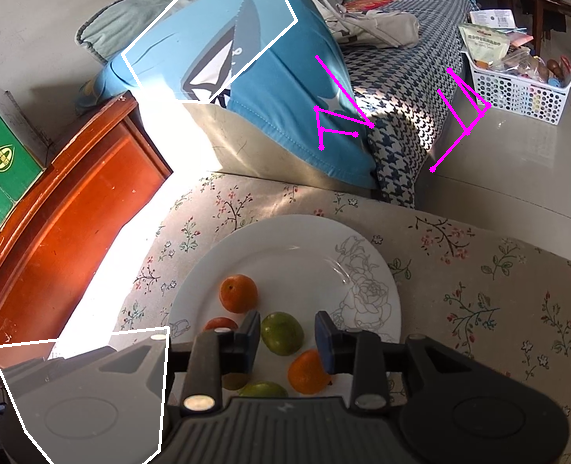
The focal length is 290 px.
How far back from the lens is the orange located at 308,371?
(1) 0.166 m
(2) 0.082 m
1

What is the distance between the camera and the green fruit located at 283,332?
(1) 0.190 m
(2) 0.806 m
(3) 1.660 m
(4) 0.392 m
1

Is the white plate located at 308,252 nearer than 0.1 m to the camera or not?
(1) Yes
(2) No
2

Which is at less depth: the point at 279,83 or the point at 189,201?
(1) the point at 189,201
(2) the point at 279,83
2

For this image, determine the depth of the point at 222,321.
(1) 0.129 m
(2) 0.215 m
2

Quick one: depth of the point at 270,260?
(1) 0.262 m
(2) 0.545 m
1

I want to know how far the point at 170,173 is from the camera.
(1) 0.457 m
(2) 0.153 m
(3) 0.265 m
1

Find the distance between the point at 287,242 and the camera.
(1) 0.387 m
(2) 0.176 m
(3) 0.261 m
3

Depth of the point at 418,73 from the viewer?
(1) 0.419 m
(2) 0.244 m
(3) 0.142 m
1

